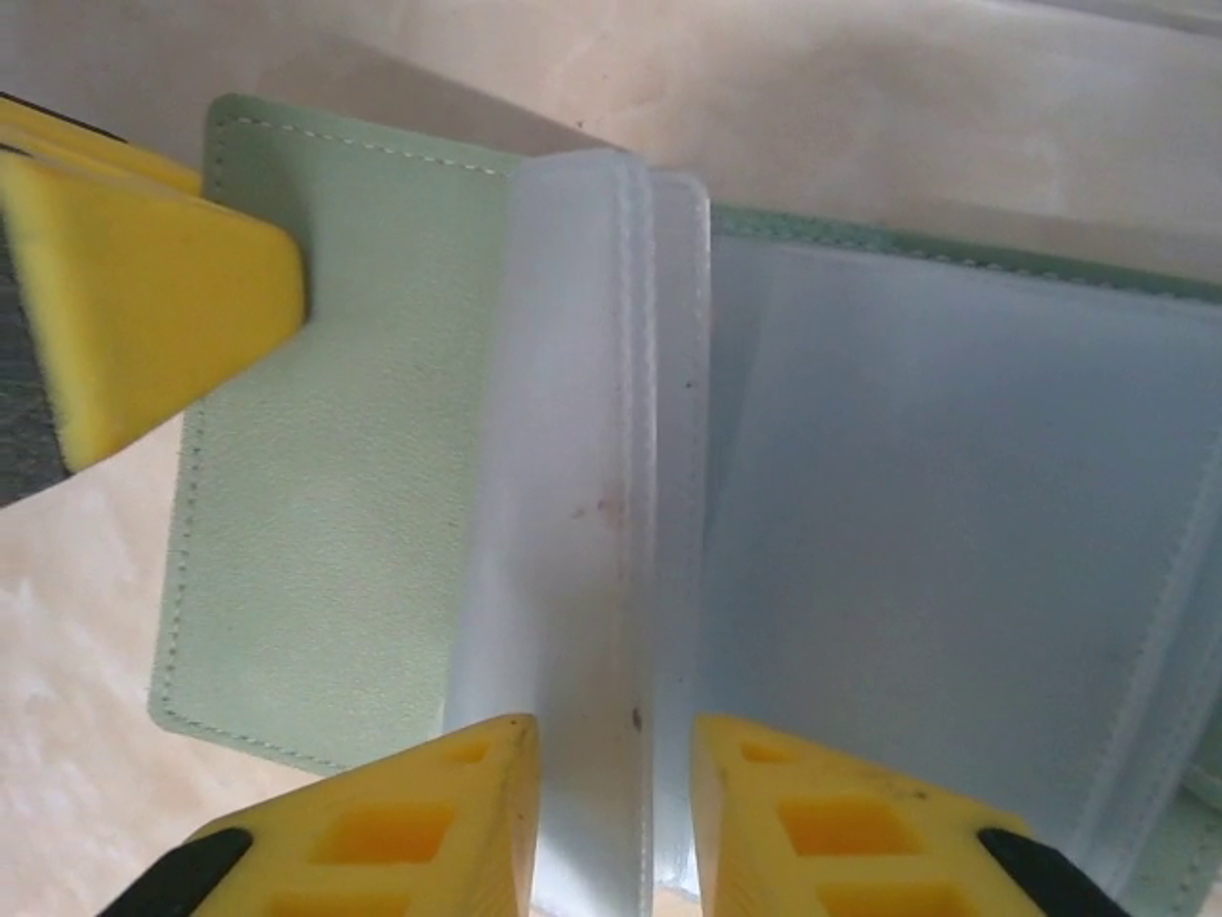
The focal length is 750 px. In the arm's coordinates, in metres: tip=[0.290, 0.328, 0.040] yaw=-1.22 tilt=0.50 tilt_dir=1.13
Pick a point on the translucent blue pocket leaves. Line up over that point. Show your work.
Translucent blue pocket leaves: pixel (575, 480)
Going straight down, the gripper lands at: (639, 722)
Gap right in the picture ≈ -0.010 m
Gap up in the picture ≈ 0.032 m
Picture right, in the arm's axes = (cos(yaw), sin(yaw)) = (cos(-1.22), sin(-1.22)) = (0.344, -0.939)
Picture up, in the arm's axes = (-sin(yaw), cos(yaw)) = (0.939, 0.344)
Move = gap right × picture right + gap up × picture up = -0.010 × (0.344, -0.939) + 0.032 × (0.939, 0.344) = (0.027, 0.020) m
New position = tip + move = (0.290, 0.328) + (0.027, 0.020) = (0.317, 0.348) m
Length of the move = √(0.027² + 0.020²) = 0.034 m
Already lined up (within 0.02 m)? 0.034 ≥ 0.02, so no
